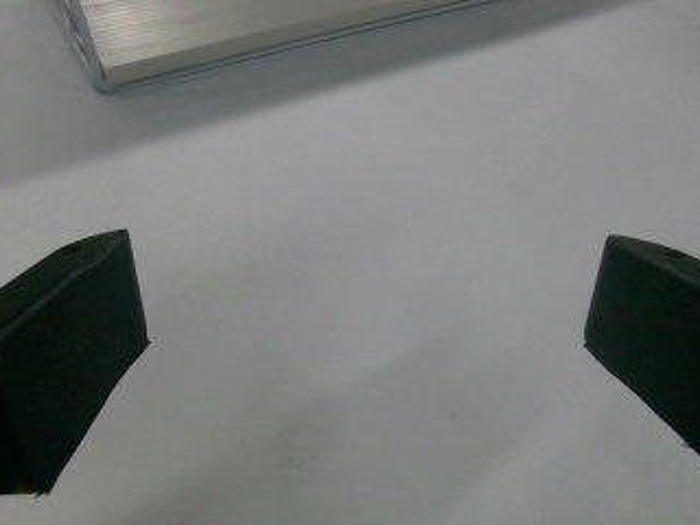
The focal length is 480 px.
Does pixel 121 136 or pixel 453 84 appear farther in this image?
pixel 453 84

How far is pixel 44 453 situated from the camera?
6.5 centimetres

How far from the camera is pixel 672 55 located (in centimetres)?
32.0

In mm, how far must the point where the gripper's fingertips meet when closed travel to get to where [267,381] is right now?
63

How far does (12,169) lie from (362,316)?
0.530 feet

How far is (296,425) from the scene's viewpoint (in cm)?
14.4

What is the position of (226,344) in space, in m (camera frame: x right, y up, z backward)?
(-0.042, -0.027, -0.158)

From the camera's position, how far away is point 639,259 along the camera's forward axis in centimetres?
8.5

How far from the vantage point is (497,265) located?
0.19 metres

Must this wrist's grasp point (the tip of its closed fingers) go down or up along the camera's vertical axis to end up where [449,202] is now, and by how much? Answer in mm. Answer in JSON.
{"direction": "up", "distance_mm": 29}

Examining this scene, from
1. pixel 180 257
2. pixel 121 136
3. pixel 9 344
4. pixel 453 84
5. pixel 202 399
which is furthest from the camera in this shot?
pixel 453 84

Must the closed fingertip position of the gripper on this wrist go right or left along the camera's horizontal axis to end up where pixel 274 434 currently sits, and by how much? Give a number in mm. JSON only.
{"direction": "left", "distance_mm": 29}

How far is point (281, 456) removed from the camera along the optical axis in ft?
0.45

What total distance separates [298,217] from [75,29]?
0.17 meters

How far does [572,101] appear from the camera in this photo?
273 mm

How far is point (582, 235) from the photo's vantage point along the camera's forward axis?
8.19 inches

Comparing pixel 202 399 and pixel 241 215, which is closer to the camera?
pixel 202 399

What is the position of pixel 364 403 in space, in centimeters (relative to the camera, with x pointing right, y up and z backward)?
(0.4, -4.5, -15.1)

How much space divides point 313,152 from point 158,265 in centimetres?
9.0

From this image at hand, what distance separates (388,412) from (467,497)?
3.2 centimetres

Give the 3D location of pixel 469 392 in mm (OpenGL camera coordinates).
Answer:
(39, -43, -157)

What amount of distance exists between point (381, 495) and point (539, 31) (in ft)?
1.02

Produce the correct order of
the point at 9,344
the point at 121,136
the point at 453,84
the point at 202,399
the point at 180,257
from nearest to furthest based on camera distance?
1. the point at 9,344
2. the point at 202,399
3. the point at 180,257
4. the point at 121,136
5. the point at 453,84

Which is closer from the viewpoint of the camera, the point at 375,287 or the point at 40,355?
the point at 40,355

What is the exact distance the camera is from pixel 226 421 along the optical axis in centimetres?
14.2

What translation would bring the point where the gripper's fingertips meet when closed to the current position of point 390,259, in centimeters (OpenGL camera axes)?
(1.0, 0.3, -7.7)

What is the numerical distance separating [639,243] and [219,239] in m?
0.14
